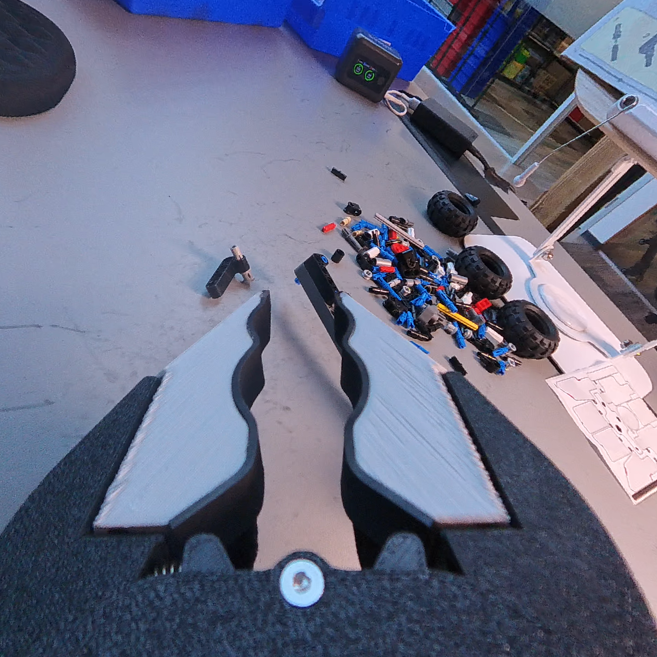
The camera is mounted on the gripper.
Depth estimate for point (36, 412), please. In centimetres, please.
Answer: around 14.1 cm
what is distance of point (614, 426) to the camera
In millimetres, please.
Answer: around 343 mm
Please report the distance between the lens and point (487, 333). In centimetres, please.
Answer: around 33.3 cm
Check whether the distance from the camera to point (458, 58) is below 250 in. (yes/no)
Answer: yes
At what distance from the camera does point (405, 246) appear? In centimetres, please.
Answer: around 34.8 cm
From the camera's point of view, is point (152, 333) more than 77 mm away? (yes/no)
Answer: yes
